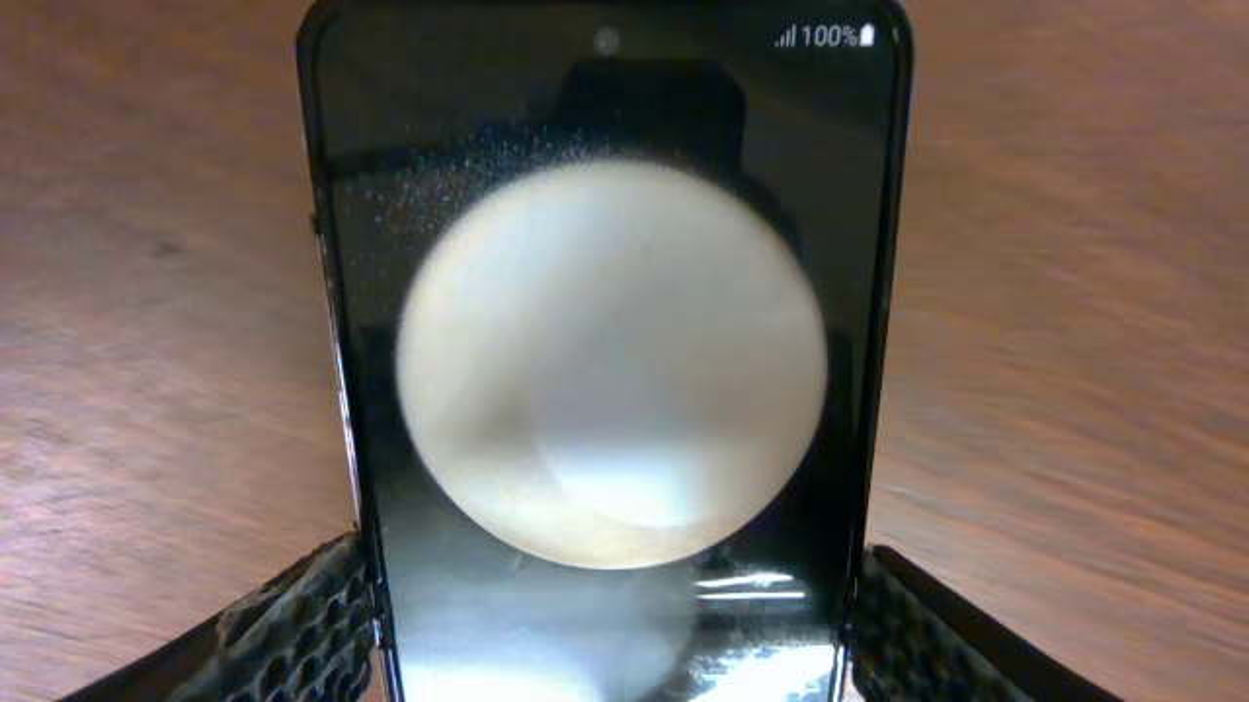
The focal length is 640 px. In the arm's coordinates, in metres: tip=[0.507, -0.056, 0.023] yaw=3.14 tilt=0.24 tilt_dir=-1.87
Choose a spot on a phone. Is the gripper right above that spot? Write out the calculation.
Phone: pixel (738, 96)
Spot straight below the gripper: (619, 576)
Offset right in the picture ≈ 0.013 m
Offset up in the picture ≈ 0.067 m
Picture right, in the arm's axes = (cos(yaw), sin(yaw)) = (cos(3.14), sin(3.14)) = (-1.000, 0.002)
Picture up, in the arm's axes = (-sin(yaw), cos(yaw)) = (-0.002, -1.000)
Move = offset right × picture right + offset up × picture up = 0.013 × (-1.000, 0.002) + 0.067 × (-0.002, -1.000) = (-0.013, -0.067) m
New position = tip + move = (0.507, -0.056) + (-0.013, -0.067) = (0.494, -0.123) m
Length of the move = √((-0.013)² + (-0.067)²) = 0.068 m
Lined up (within 0.02 m)? 0.068 ≥ 0.02, so no
